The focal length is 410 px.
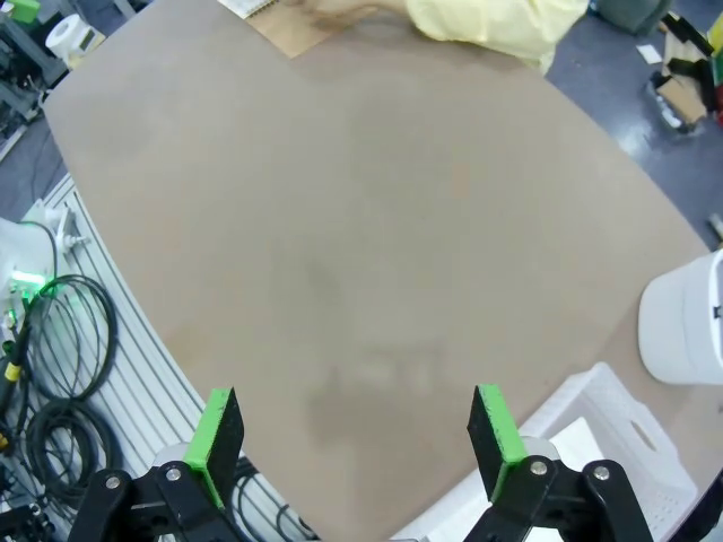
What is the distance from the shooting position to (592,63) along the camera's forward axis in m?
1.513

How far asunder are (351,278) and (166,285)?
8.84 inches

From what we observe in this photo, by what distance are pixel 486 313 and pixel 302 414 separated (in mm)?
222

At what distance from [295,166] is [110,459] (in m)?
0.540

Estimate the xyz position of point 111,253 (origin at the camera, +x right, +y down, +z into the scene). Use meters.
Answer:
(-0.331, -0.037, 0.472)

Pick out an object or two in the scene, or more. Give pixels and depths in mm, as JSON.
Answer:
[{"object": "basket", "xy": [644, 434], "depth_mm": 335}]

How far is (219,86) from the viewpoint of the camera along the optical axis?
0.511 metres

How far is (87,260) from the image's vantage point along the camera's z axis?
0.642 meters

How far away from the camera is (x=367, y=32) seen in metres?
0.511

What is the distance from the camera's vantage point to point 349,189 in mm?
461

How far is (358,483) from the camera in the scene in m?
0.394

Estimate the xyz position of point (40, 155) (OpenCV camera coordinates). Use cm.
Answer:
(-167.1, -65.7, 158.5)

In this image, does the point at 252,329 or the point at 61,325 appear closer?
the point at 252,329

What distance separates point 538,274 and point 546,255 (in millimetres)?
25

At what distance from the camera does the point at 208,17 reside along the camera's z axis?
551mm

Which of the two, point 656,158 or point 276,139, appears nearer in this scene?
point 276,139

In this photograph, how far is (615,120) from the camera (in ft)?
4.739

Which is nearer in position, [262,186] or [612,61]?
[262,186]
